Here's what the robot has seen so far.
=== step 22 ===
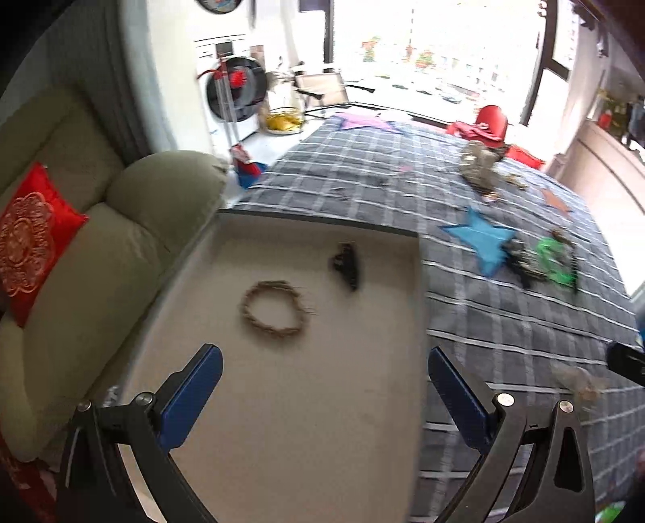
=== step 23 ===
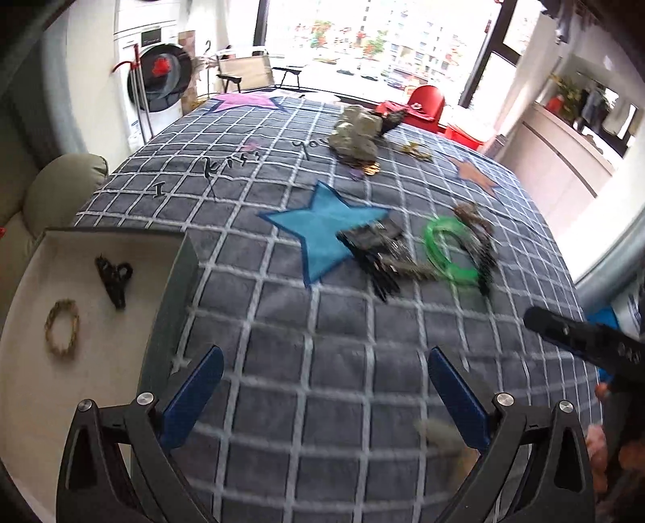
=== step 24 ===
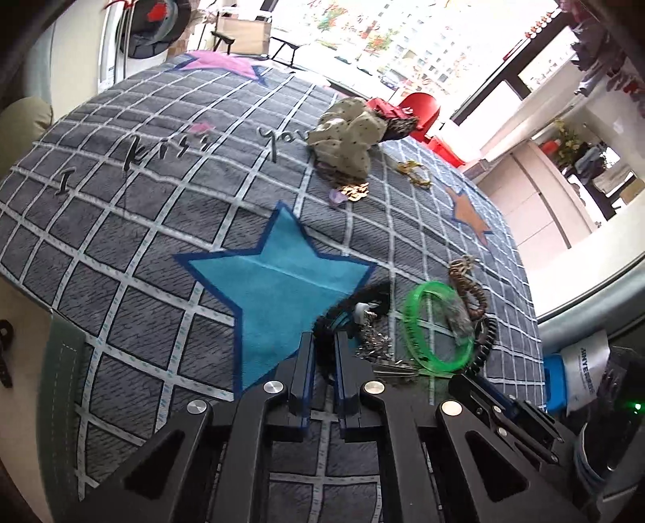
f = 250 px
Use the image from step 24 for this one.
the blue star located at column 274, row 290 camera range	0.14 m
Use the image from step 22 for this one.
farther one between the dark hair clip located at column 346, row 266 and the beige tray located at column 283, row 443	the dark hair clip
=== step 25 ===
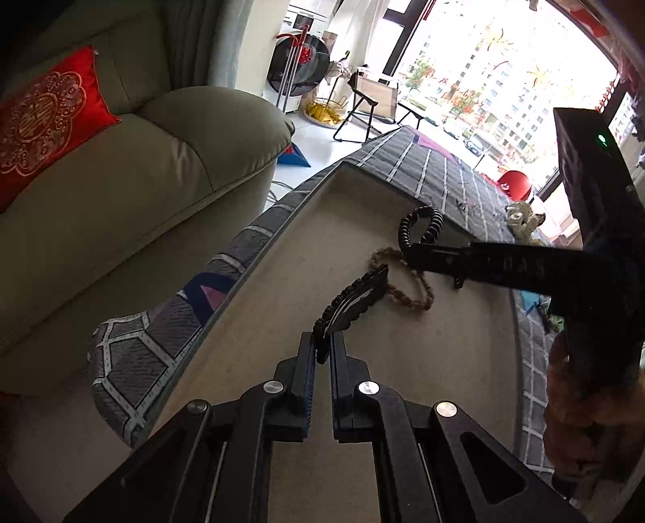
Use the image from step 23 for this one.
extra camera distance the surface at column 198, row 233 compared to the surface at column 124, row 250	0.04 m
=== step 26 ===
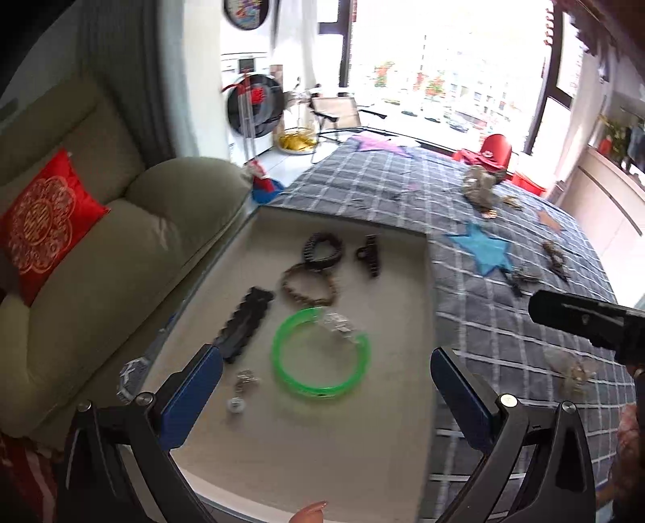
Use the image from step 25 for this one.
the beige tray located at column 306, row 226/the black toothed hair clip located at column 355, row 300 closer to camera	the black toothed hair clip
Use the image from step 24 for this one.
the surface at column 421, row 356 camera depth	0.17 m
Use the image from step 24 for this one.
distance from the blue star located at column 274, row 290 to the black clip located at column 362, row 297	0.06 m
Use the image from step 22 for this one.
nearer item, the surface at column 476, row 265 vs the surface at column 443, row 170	the surface at column 476, row 265
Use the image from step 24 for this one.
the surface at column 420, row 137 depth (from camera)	1.36 m
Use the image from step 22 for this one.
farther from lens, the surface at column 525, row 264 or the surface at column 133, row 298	the surface at column 133, row 298
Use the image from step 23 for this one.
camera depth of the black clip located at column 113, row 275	0.14 m
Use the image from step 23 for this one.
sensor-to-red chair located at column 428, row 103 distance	1.32 m
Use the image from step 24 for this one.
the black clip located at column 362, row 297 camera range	0.16 m
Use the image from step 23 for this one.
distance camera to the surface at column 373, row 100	1.67 m
